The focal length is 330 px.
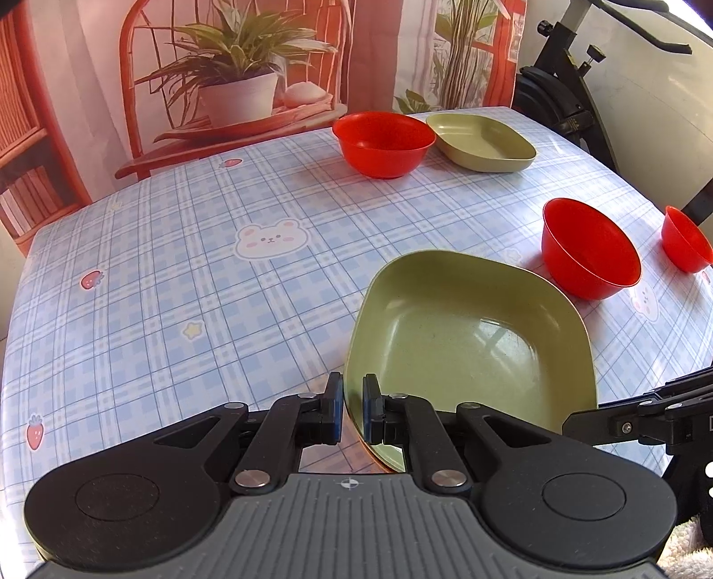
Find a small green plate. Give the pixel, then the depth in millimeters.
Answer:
(481, 142), 433 millimeters

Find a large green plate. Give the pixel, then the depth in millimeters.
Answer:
(468, 347), 194 millimeters

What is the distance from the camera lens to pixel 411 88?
62.3 cm

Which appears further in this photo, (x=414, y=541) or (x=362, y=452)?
(x=362, y=452)

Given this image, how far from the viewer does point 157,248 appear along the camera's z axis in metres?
0.283

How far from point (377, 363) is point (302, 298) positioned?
0.319ft

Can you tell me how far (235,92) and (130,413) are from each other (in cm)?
51.6

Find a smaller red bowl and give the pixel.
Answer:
(686, 245)

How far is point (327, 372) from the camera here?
8.48 inches

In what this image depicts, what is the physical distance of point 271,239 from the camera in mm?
290

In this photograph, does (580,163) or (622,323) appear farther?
(580,163)

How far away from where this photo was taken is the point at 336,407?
105mm

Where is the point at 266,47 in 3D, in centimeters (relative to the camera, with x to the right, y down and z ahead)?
(-14.0, -42.3, 42.5)

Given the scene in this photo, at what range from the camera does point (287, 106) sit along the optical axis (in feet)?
1.746

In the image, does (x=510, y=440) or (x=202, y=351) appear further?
(x=202, y=351)

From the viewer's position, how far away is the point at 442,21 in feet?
1.650

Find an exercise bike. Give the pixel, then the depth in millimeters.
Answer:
(565, 79), 624 millimeters

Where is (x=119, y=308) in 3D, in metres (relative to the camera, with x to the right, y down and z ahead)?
(-0.198, 0.007, 0.237)

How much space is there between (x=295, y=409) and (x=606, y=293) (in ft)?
0.886

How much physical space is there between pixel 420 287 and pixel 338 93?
1.799ft

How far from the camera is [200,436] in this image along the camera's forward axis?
0.254 ft
